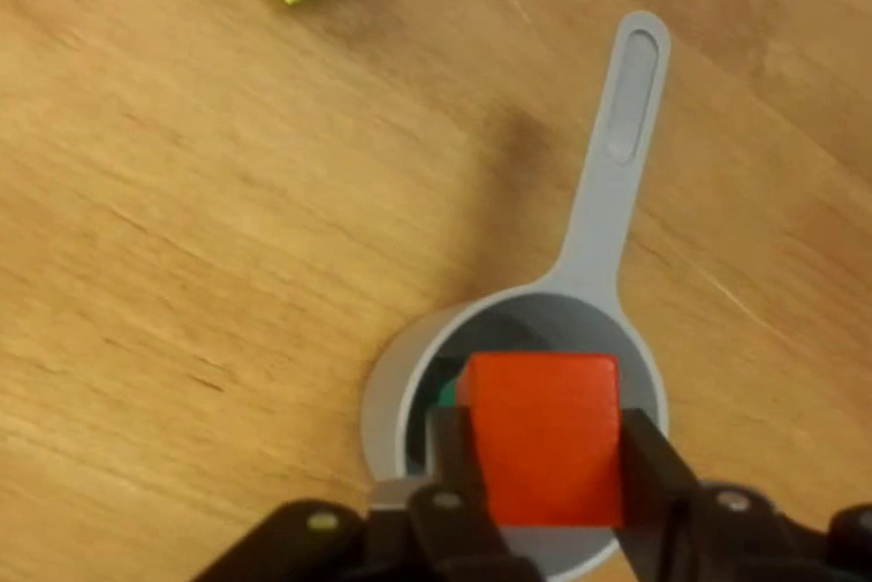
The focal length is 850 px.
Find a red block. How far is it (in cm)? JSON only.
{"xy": [541, 398], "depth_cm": 16.2}
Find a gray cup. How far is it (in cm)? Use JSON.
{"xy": [556, 314], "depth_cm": 25.2}
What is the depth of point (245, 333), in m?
0.270
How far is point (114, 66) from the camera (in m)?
0.253
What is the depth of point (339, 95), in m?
0.275
